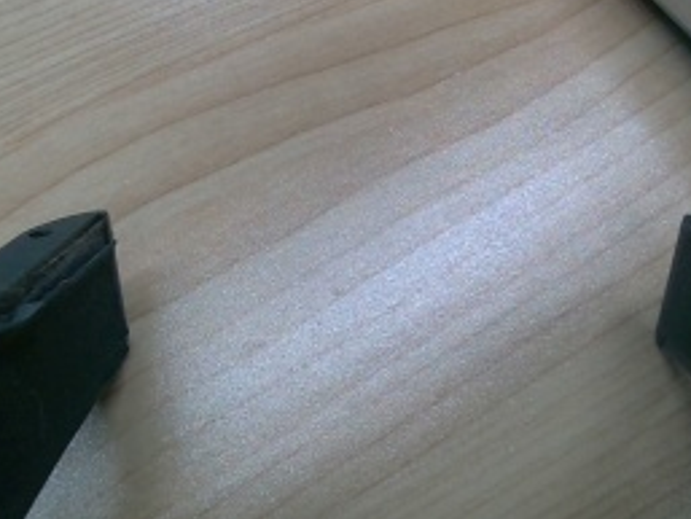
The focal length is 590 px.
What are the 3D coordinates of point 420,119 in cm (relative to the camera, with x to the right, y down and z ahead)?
(1.5, -2.8, 11.7)

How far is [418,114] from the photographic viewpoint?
118mm

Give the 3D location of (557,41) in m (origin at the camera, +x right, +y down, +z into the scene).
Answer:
(0.046, -0.048, 0.125)

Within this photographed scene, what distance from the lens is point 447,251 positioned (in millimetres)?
107

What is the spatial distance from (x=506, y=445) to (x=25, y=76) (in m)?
0.118

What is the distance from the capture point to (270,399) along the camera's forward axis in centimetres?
9.7

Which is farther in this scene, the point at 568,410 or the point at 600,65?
the point at 600,65

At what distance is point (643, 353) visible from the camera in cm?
10.0

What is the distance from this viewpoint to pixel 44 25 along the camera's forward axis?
126 millimetres

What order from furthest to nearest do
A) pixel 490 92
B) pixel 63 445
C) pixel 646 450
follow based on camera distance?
pixel 490 92 > pixel 646 450 > pixel 63 445

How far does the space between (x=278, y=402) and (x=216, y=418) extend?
10 mm

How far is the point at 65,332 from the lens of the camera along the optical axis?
0.074m

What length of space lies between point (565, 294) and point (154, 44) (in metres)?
0.098

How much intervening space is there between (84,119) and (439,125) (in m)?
0.071

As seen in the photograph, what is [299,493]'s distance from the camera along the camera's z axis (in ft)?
0.302

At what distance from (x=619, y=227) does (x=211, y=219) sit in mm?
77

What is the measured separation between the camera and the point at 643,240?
0.108 m

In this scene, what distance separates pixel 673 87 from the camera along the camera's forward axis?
121mm

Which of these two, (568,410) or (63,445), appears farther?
(568,410)

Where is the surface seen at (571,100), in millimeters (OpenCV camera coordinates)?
(47, -33, 119)

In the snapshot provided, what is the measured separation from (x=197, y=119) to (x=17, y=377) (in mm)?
67

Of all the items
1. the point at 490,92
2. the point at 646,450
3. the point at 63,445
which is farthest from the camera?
the point at 490,92

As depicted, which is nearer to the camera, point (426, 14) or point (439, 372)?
point (439, 372)
